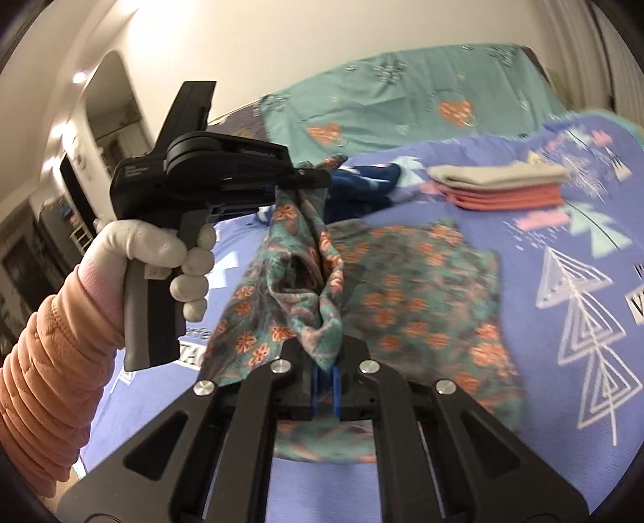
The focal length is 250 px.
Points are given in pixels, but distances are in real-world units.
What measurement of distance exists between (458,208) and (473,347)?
236mm

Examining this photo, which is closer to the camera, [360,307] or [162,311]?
[162,311]

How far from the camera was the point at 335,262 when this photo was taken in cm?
13.7

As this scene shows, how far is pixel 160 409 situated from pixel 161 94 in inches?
78.59

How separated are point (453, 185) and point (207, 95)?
0.31m

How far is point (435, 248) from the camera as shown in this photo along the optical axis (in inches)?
10.38

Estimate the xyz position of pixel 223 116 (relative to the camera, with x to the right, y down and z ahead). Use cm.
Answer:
(-56.1, -77.9, 116.9)

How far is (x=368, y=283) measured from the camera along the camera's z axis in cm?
26.2

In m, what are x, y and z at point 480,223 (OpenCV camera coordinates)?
(0.211, -0.040, 0.280)

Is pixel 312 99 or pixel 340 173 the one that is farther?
pixel 312 99

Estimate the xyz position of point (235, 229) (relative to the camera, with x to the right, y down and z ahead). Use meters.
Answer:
(-0.238, -0.067, 0.649)

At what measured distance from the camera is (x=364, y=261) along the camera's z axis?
29.3cm

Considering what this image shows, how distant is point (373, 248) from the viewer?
30.7 cm

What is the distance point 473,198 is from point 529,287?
0.17 m

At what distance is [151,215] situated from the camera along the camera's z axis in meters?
0.13

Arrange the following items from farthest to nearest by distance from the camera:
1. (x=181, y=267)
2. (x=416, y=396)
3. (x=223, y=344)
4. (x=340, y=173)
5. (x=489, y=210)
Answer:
(x=340, y=173)
(x=489, y=210)
(x=223, y=344)
(x=181, y=267)
(x=416, y=396)

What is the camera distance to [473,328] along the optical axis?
17.0cm

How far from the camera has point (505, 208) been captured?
277 mm

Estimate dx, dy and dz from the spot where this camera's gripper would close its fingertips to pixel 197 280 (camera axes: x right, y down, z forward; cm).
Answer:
(-8.1, -1.9, 1.5)

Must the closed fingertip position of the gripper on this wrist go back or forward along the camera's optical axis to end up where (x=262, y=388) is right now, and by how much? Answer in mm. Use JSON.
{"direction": "back", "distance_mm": 61}

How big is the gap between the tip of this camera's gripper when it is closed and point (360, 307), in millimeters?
116

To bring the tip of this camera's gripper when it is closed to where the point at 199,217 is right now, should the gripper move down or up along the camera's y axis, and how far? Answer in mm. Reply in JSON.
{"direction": "up", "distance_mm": 60}

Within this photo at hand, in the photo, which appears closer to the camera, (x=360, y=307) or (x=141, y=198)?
(x=141, y=198)

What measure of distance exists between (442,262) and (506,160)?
20.70 inches

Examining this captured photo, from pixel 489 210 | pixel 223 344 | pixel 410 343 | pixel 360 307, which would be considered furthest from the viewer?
pixel 489 210

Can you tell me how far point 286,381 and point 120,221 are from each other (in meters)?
0.14

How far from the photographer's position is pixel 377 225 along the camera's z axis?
0.37m
